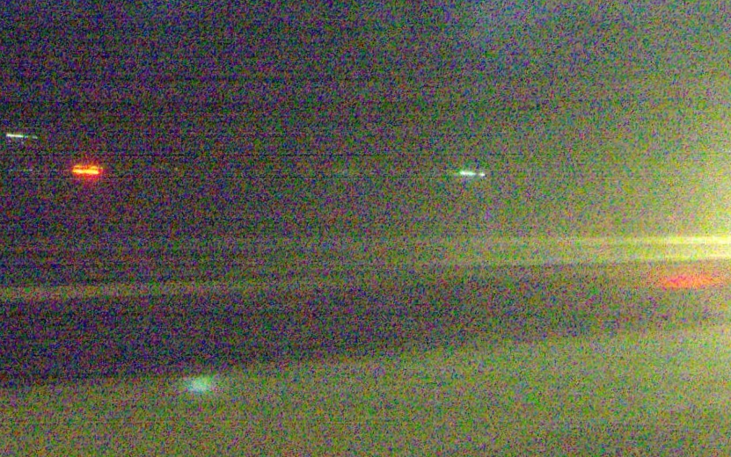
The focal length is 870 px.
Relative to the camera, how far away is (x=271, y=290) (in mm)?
5744

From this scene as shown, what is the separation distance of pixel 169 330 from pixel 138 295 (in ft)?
0.95

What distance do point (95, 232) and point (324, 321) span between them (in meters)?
17.4

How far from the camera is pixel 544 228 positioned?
133ft

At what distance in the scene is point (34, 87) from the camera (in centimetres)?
3789

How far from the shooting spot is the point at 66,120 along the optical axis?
37831 millimetres

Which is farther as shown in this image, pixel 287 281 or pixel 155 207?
pixel 155 207

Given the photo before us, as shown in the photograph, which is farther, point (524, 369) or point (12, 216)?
point (12, 216)

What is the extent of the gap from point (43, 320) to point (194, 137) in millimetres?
36809

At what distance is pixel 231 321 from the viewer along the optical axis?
5501mm

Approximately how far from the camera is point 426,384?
161 inches

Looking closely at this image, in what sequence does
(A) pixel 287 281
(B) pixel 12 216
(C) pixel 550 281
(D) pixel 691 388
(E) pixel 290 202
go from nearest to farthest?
(D) pixel 691 388 < (A) pixel 287 281 < (C) pixel 550 281 < (B) pixel 12 216 < (E) pixel 290 202

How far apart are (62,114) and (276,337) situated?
35.7 m

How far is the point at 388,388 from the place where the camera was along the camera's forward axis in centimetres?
391

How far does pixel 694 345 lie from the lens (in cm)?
548

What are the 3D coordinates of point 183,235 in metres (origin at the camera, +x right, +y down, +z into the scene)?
(-5.09, 0.21, 23.76)

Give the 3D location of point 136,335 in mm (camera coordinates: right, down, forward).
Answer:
(-1370, 619, 5065)

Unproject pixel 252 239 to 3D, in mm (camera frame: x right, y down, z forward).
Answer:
(-3315, 302, 25168)

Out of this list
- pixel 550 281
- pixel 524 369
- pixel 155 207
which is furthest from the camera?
pixel 155 207

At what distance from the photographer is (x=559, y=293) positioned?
7.66 m

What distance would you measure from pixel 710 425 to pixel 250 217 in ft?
86.4

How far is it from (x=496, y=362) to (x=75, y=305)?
7.63ft
